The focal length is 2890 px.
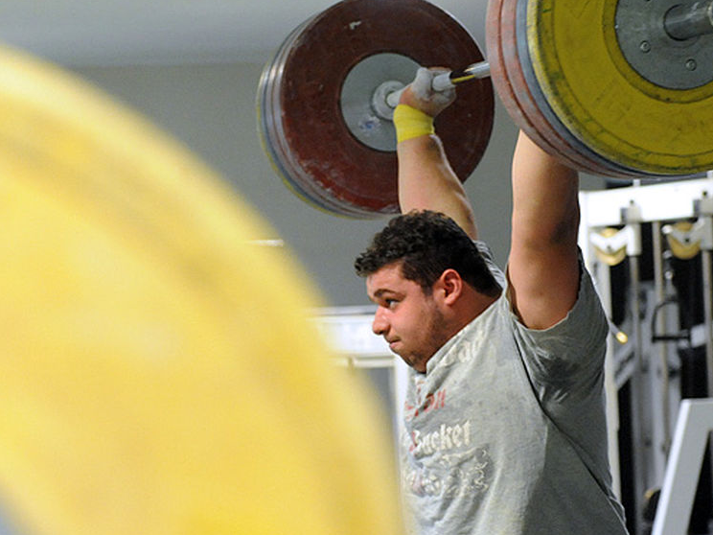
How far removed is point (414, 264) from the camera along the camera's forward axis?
16.0 ft

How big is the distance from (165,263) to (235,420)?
0.17 feet

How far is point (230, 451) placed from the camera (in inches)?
33.7

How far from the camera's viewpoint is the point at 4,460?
0.84 metres

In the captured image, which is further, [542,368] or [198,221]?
[542,368]

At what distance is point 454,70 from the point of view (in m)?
6.20

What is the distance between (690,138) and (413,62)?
259 centimetres

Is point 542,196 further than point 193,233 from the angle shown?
Yes

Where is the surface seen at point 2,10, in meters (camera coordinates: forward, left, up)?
(11.14, 1.37, 1.00)

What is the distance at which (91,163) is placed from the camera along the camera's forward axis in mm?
882

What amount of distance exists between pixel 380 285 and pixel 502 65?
1038 millimetres

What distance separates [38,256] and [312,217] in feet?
42.7

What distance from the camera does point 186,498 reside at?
84 centimetres

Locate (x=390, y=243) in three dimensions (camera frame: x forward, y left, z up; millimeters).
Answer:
(4999, -59, 42)

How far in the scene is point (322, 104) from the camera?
6.35 meters

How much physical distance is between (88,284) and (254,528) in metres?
0.09

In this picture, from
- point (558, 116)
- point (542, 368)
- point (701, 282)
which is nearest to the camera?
point (558, 116)

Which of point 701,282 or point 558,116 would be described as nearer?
point 558,116

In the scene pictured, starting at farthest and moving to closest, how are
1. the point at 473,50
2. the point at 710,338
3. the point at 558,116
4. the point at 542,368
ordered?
the point at 710,338 → the point at 473,50 → the point at 542,368 → the point at 558,116

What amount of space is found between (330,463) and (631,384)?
11.8 m

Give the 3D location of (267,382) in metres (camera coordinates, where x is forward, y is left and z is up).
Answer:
(0.87, 0.03, -0.03)

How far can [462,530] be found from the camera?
4.57 metres

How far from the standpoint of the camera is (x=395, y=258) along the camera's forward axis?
494 centimetres
